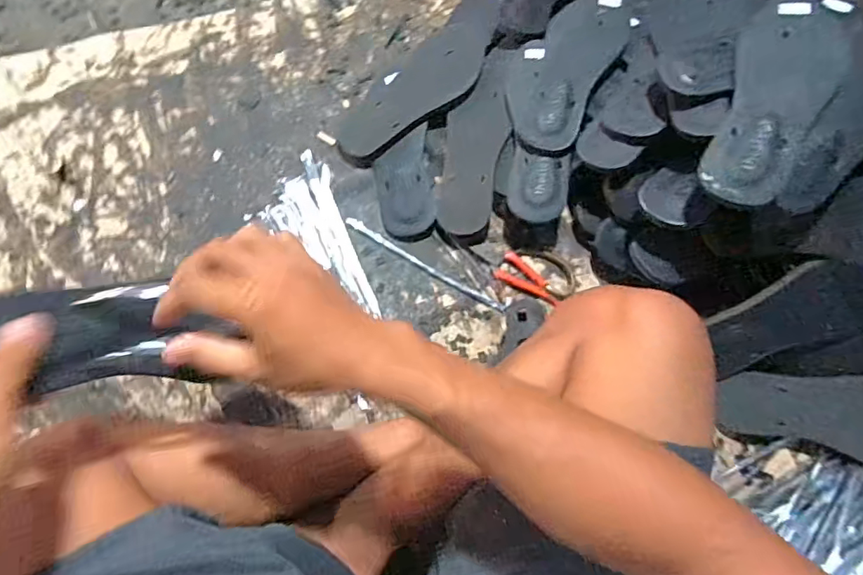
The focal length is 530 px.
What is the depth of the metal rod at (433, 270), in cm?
69.6
